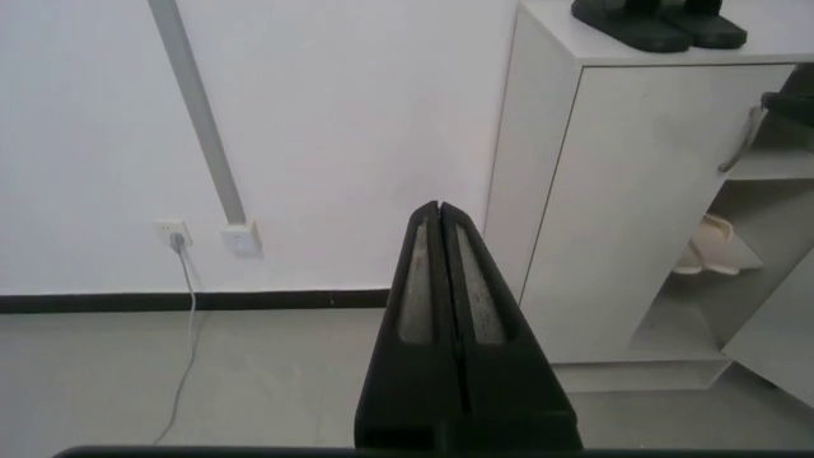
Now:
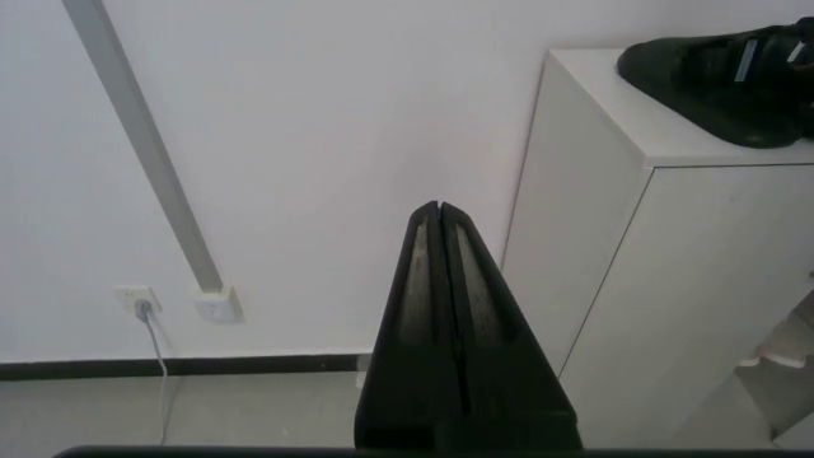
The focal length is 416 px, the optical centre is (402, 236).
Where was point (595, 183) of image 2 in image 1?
[552, 93]
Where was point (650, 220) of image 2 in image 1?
[587, 110]
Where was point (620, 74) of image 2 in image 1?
[573, 14]
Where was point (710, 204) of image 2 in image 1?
[631, 98]
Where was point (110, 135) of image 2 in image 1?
[163, 76]
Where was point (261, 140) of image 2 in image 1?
[287, 82]
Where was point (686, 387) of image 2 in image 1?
[637, 283]
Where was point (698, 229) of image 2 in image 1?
[625, 120]
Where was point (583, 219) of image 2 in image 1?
[544, 126]
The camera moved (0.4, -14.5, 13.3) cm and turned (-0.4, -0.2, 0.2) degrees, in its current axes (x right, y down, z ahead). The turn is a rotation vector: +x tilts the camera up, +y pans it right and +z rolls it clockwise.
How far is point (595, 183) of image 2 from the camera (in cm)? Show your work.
In image 1: (552, 93)
Lens distortion: small
With the camera's turn undone = (552, 93) rotated by (0.4, 0.2, -0.2) degrees = (554, 89)
Disparity in y = 89 − 183 = -94 px
Pixels from centre = 89 − 236 = -147 px
Depth = (focal length × move down − pixels from centre × move ahead) / disparity = (416 × (-14.5) − (-147) × 13.3) / (-94) = (-6032 − (-1955.1)) / (-94) = -4076.9 / (-94) = 43.4 cm
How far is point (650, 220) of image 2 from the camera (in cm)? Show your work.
In image 1: (587, 110)
Lens distortion: small
With the camera's turn undone = (587, 110) rotated by (0.4, 0.2, -0.2) degrees = (589, 106)
Disparity in y = 106 − 220 = -114 px
Pixels from centre = 106 − 236 = -130 px
Depth = (focal length × move down − pixels from centre × move ahead) / disparity = (416 × (-14.5) − (-130) × 13.3) / (-114) = (-6032 − (-1729)) / (-114) = -4303 / (-114) = 37.7 cm
